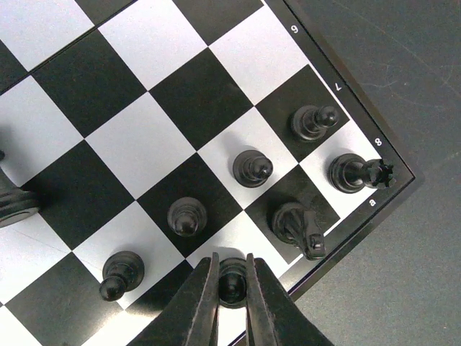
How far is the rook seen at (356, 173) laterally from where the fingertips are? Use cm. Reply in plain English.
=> Relative to the jaws, the side-to-side position of the rook seen at (356, 173) is 4.9 cm to the right.
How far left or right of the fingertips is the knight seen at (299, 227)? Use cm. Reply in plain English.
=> The lateral shift required before the jaws line up with the knight seen at (299, 227) is 2.4 cm to the right.
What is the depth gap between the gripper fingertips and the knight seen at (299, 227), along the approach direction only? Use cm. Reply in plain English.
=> Ignoring sideways offset, the knight seen at (299, 227) is ahead of the fingertips along the approach axis by 1.3 cm.
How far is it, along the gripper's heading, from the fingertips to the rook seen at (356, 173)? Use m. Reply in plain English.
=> Counting only the direction the gripper points, the rook seen at (356, 173) is ahead of the jaw tips by 0.030 m.
